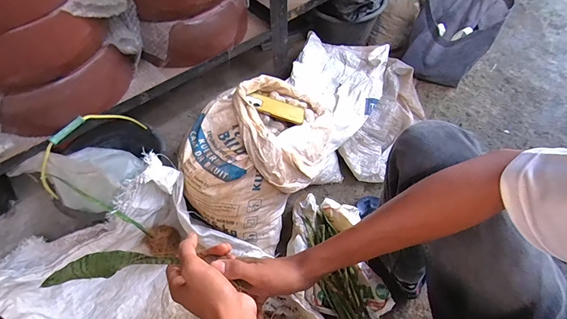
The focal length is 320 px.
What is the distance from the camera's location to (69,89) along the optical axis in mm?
661

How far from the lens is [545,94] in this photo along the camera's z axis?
43.15 inches

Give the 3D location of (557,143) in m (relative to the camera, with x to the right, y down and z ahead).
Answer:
(0.845, -0.050, 0.999)

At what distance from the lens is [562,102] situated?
3.509 ft

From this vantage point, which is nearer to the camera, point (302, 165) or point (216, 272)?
point (216, 272)

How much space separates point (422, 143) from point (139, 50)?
64.8 cm

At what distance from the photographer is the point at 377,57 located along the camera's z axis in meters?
1.04

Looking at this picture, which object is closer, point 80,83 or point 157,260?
point 157,260

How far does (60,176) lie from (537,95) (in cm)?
141.0

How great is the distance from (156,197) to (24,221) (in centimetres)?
47.6

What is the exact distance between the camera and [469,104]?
3.611 ft

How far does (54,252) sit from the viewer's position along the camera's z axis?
0.81 metres

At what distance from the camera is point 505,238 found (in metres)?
0.40

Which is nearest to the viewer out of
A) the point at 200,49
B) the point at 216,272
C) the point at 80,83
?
the point at 216,272

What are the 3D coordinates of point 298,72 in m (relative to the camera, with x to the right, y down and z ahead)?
(0.046, -0.267, 0.988)

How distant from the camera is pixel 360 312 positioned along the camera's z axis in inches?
29.69

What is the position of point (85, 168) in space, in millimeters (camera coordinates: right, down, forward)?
(-384, 17, 630)

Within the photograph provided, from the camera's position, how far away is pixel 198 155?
2.633ft

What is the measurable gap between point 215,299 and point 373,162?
747 millimetres

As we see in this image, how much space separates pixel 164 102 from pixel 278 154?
0.58 metres

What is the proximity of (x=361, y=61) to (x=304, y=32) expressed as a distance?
26.8 centimetres

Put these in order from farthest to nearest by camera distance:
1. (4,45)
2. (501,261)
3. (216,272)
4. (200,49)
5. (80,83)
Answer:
(200,49) > (80,83) > (4,45) > (501,261) > (216,272)

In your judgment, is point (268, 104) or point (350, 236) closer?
point (350, 236)
